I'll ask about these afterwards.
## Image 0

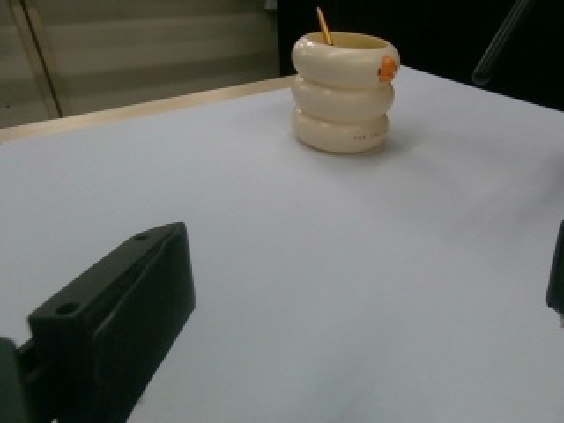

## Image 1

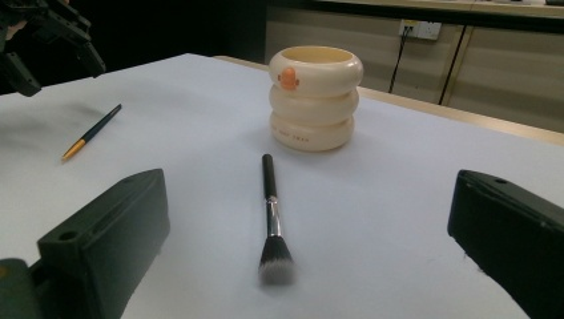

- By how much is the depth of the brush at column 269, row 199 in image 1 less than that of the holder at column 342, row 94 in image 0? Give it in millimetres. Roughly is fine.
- 98 millimeters
